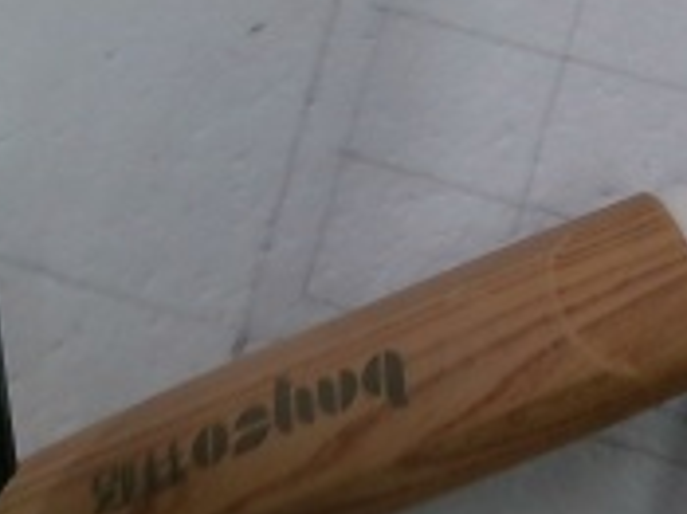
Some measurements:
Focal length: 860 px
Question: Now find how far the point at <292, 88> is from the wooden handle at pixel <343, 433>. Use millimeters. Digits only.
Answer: 48

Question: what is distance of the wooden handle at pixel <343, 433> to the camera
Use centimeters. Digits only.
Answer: 9.3

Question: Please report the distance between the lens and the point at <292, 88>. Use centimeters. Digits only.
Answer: 11.6

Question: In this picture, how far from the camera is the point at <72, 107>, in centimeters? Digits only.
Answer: 11.9

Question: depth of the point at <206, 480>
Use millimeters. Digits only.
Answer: 97

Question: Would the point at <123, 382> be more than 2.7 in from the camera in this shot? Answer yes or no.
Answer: yes

